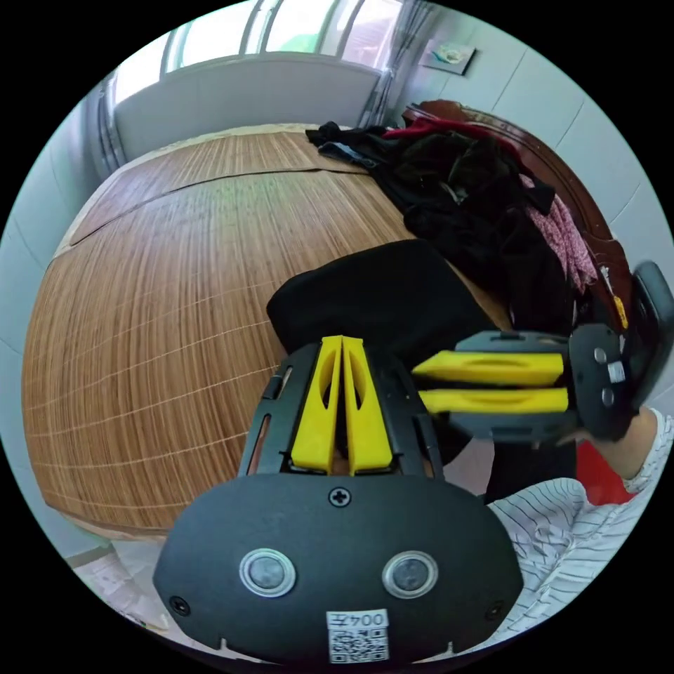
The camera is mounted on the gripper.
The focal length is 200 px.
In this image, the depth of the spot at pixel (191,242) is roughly 30 cm.
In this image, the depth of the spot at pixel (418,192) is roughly 53 cm.
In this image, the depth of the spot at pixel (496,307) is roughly 44 cm.
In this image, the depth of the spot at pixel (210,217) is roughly 34 cm.
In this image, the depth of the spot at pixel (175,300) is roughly 26 cm.
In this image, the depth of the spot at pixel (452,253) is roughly 44 cm.
